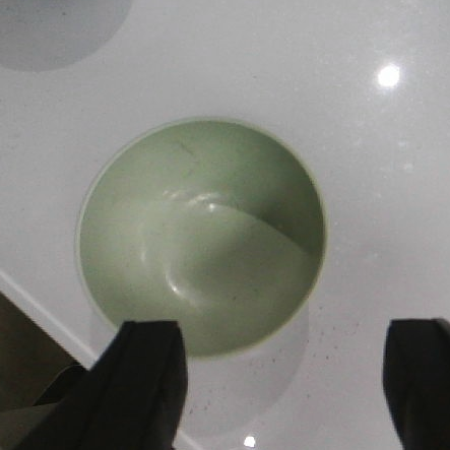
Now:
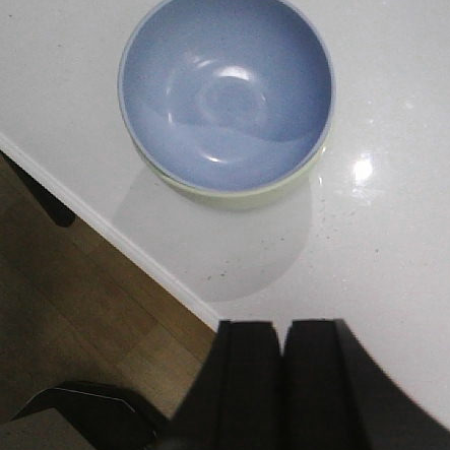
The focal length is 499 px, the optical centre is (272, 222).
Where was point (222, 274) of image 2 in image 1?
[207, 406]
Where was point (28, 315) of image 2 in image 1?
hidden
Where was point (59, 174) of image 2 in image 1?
[16, 279]
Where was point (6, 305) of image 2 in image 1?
hidden
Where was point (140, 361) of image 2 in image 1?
hidden
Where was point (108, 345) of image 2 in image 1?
hidden
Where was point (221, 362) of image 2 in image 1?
on the gripper
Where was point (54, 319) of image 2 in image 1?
hidden
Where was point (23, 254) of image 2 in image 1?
hidden
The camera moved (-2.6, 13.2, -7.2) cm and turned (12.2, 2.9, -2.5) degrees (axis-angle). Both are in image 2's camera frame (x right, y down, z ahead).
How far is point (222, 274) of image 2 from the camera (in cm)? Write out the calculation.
In image 1: (207, 406)
Lens distortion: small
With the camera's turn undone = (207, 406) rotated by (-12.2, -2.9, 2.5) degrees = (161, 537)
Disparity in y = 537 - 274 = 263 px
Pixels from centre = 537 - 222 = 315 px
Depth = (focal length * move down - pixels from centre * move ahead) / disparity = (499 * 13.2 - 315 * (-7.2)) / 263 = (6586.8 - (-2268)) / 263 = 8854.8 / 263 = 33.7 cm
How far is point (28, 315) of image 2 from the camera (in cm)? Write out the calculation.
In image 1: hidden, so can't triangulate
Depth ~ 108.7 cm
